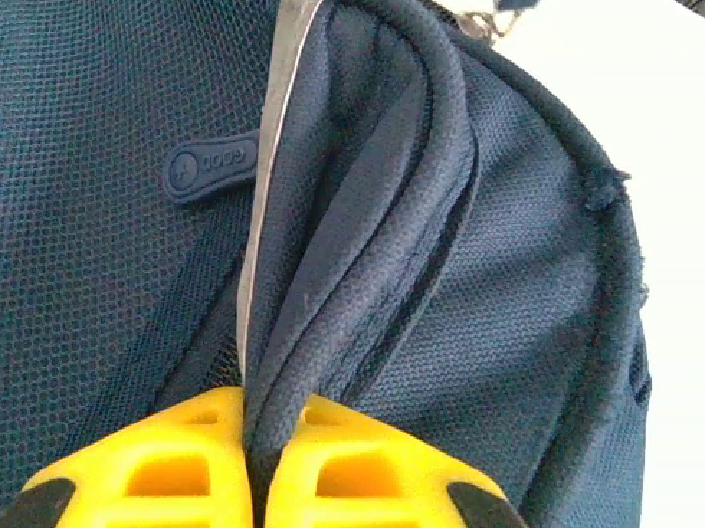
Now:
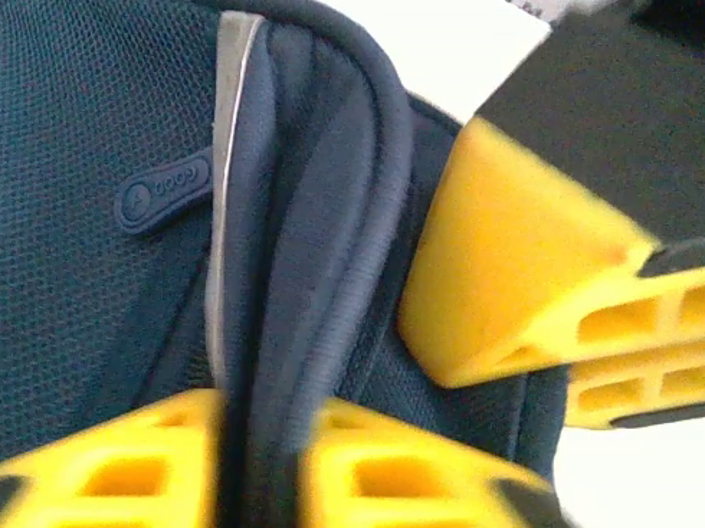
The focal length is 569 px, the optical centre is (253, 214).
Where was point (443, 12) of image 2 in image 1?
out of view
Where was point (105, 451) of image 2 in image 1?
on the gripper
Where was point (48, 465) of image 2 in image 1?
on the gripper
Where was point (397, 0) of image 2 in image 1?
out of view
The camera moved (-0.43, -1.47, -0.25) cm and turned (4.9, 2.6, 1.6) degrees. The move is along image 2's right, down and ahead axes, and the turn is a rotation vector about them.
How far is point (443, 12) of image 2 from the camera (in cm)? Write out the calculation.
Match in image 1: out of view, so can't triangulate
Depth ≈ 44.5 cm
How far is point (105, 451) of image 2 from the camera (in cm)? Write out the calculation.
Match in image 1: it moves with the camera, so can't triangulate
Depth ≈ 7.1 cm
